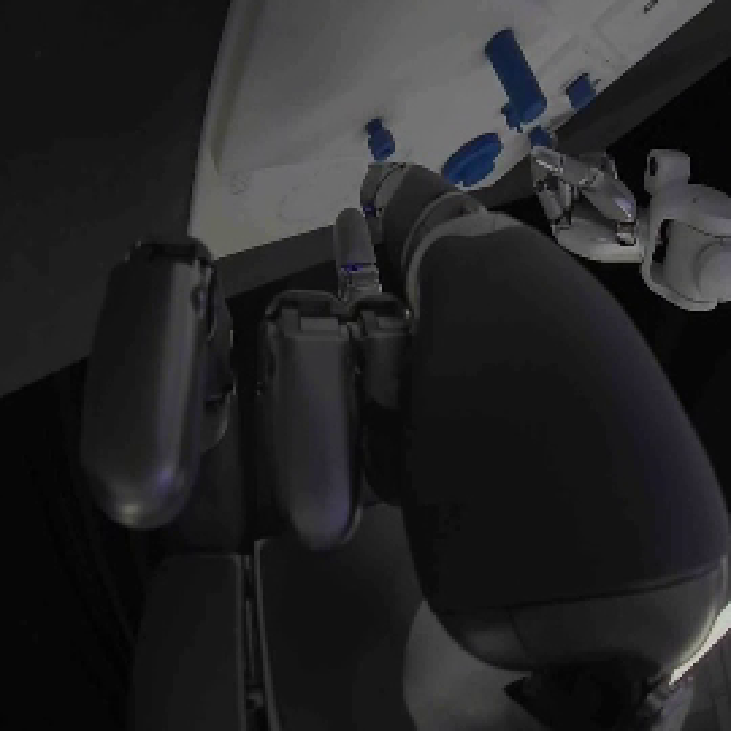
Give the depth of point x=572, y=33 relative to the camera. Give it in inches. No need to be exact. 7 inches.
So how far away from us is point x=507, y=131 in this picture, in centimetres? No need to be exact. 29 centimetres.
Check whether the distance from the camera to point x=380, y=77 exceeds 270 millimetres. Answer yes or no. No.
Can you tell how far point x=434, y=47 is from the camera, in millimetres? 128 millimetres.
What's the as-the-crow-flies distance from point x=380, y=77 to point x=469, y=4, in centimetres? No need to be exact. 4 centimetres.
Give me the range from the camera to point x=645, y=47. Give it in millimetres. 215 millimetres.
